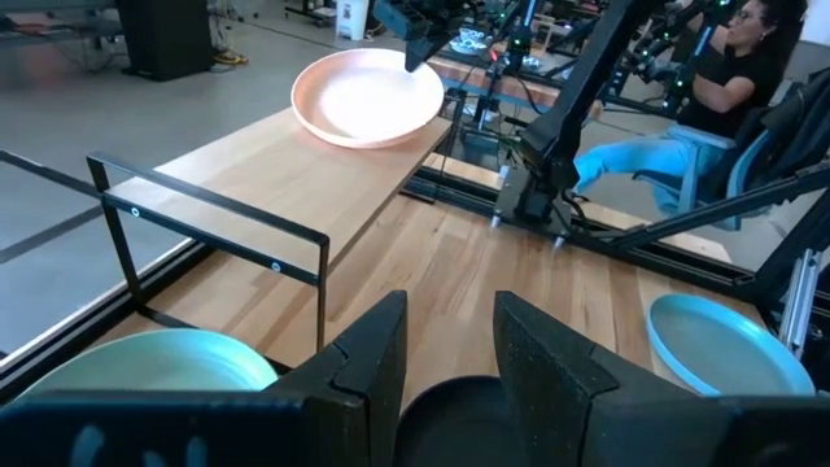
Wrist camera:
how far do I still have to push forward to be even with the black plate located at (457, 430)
Around 20.0 cm
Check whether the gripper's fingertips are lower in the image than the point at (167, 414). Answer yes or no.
No
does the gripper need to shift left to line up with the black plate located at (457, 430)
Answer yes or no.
No
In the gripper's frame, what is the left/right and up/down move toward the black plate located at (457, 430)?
Right by 2.5 cm and down by 23.8 cm
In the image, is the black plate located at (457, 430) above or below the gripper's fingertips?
Below
